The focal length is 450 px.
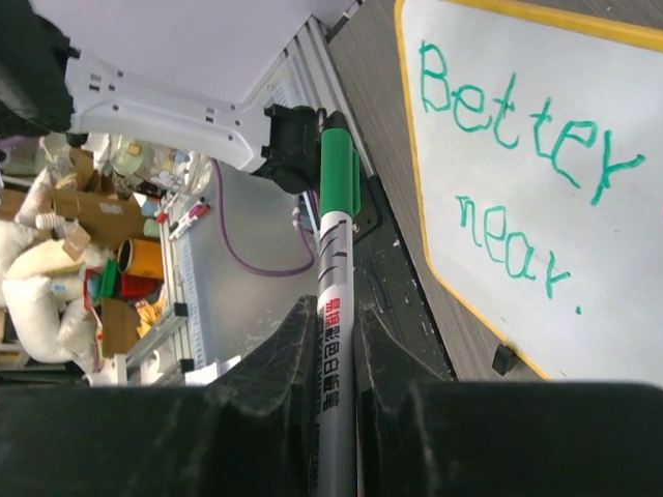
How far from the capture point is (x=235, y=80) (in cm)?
81.6

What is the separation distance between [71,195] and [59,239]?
1.022 feet

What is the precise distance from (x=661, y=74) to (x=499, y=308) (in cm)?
23.8

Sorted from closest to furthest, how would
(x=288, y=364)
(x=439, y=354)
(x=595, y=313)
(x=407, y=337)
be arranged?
1. (x=288, y=364)
2. (x=595, y=313)
3. (x=439, y=354)
4. (x=407, y=337)

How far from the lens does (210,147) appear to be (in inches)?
18.56

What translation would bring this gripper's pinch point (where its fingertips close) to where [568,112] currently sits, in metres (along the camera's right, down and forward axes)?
(0.114, -0.086, 0.065)

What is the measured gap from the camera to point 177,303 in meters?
0.895

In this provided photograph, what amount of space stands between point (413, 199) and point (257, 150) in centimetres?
18.7

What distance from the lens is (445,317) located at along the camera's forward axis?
0.470m

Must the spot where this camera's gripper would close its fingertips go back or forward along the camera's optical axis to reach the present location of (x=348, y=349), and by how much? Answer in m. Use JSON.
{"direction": "back", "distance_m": 0.037}

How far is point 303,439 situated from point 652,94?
188 mm

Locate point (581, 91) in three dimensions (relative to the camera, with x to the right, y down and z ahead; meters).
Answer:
(0.115, -0.072, 0.202)

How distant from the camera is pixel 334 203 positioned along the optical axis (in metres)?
0.144

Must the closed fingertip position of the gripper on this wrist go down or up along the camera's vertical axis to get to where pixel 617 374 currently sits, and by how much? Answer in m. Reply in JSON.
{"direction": "down", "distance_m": 0.060}

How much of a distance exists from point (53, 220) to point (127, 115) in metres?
3.012

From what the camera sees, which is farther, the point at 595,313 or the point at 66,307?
the point at 66,307

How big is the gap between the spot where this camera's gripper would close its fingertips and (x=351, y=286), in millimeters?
25

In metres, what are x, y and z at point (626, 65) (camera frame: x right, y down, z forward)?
(0.120, -0.074, 0.177)

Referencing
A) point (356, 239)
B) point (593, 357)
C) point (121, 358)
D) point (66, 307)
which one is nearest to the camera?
point (593, 357)

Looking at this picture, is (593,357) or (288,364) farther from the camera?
(593,357)

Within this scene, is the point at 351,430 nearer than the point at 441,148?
Yes

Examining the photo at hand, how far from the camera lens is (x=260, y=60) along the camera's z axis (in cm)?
79.2

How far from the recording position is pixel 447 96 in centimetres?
29.5

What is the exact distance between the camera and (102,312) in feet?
9.339

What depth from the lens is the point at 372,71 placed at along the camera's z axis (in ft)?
2.022

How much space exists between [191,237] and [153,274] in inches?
85.64

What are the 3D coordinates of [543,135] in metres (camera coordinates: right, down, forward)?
(0.113, -0.061, 0.235)
